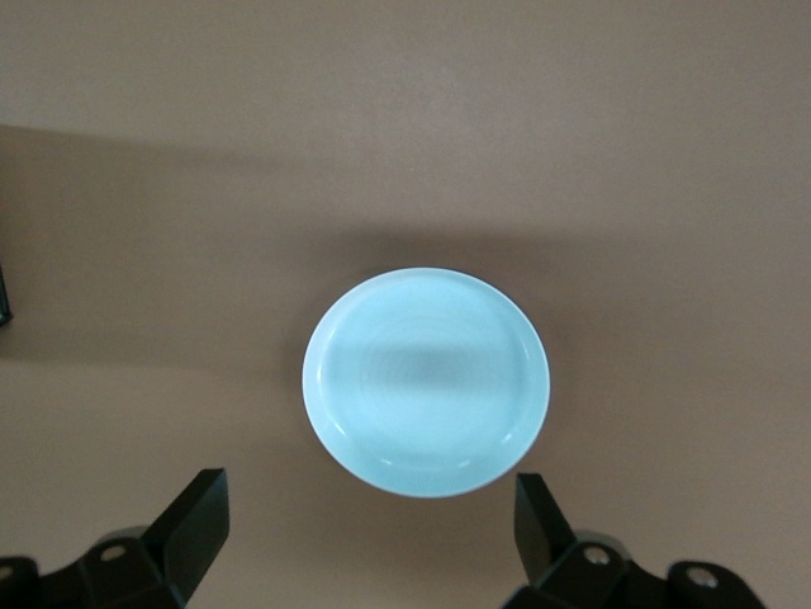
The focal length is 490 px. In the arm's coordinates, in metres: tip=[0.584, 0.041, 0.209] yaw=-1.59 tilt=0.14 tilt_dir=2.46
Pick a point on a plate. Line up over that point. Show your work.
Plate: at (426, 371)
Spot straight below the gripper: (415, 323)
Offset right in the image ≈ 0.008 m
Offset up in the image ≈ -0.039 m
Image right, in the arm's axes = (cos(yaw), sin(yaw)) = (cos(-1.59), sin(-1.59)) = (-0.019, -1.000)
Image up, in the arm's axes = (-sin(yaw), cos(yaw)) = (1.000, -0.019)
Move = offset right × image right + offset up × image up = 0.008 × (-0.019, -1.000) + (-0.039) × (1.000, -0.019) = (-0.039, -0.007) m
Goal = tip + move = (0.584, 0.041) + (-0.039, -0.007) = (0.545, 0.034) m
Length of the move = √((-0.039)² + (-0.007)²) = 0.040 m
Already lined up (within 0.02 m)? 0.040 ≥ 0.02, so no
